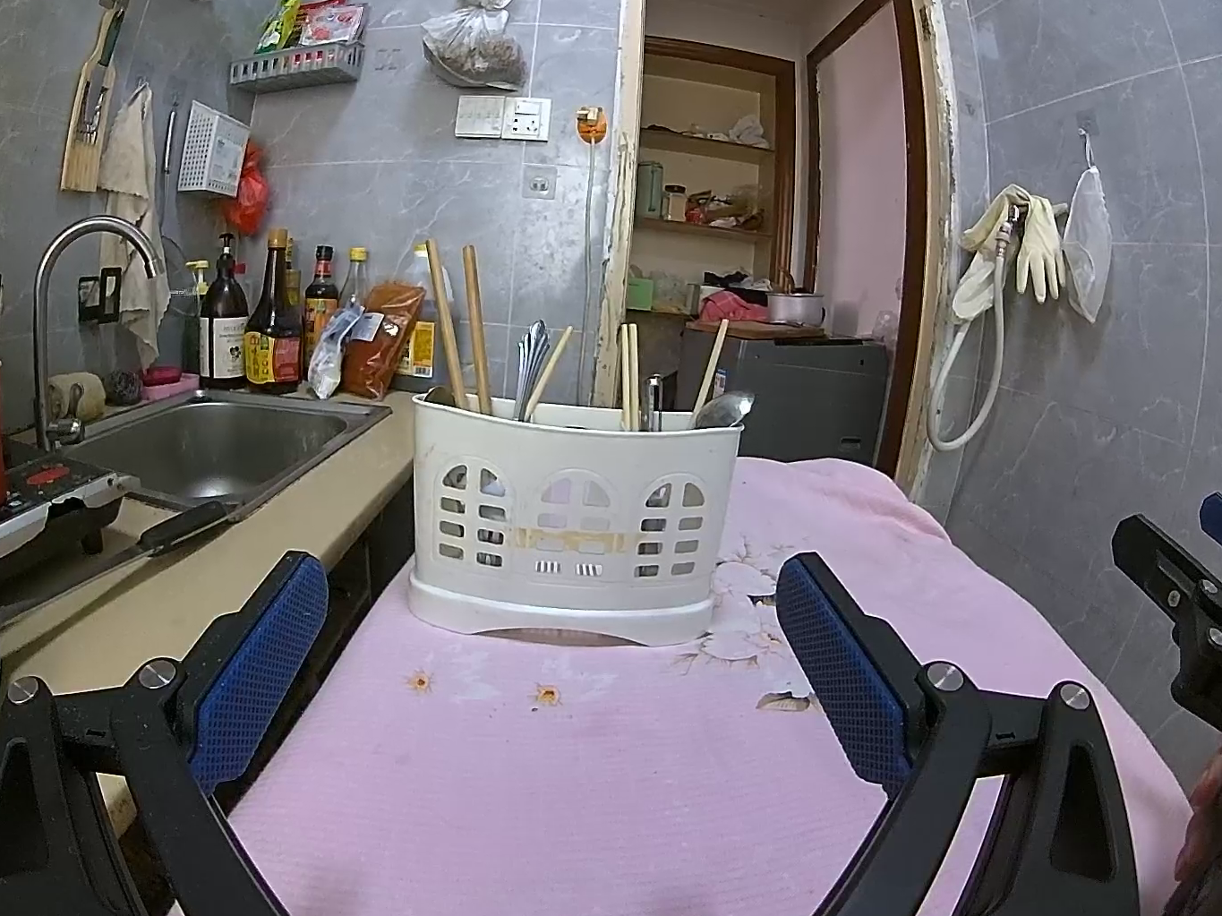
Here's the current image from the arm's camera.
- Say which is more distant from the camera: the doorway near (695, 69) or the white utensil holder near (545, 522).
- the doorway
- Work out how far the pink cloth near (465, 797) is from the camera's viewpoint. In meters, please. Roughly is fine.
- 0.17 m
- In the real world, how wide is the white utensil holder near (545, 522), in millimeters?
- 171 mm
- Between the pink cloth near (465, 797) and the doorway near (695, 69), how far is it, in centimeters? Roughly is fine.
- 252 cm
